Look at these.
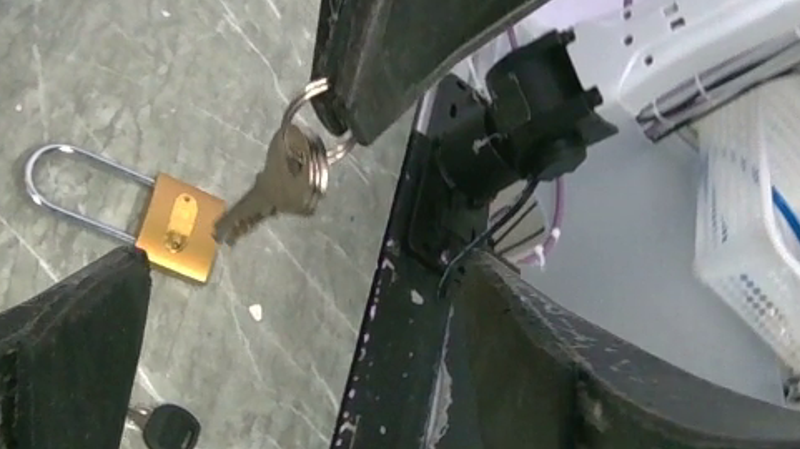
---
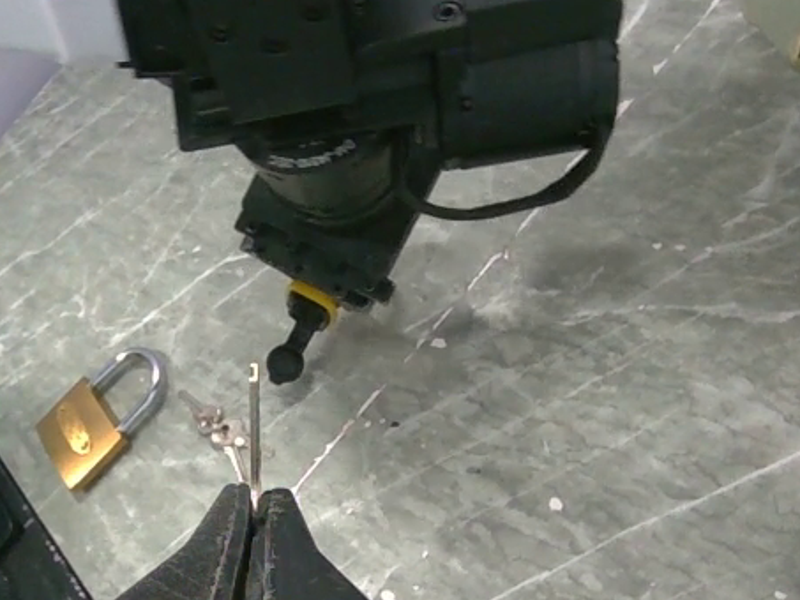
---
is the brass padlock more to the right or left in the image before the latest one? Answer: left
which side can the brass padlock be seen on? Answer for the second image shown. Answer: left
